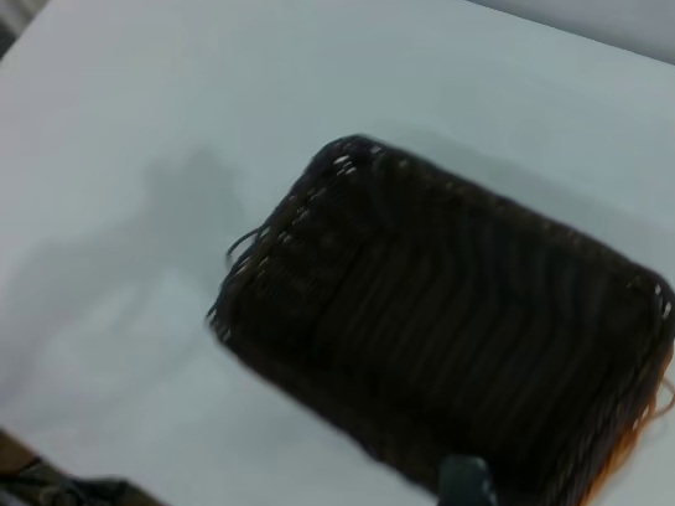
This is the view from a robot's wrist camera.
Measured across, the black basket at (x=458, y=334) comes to 20.7 centimeters.
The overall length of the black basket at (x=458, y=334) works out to 32.6 centimeters.
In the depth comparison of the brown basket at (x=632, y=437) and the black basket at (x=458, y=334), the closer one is the brown basket.
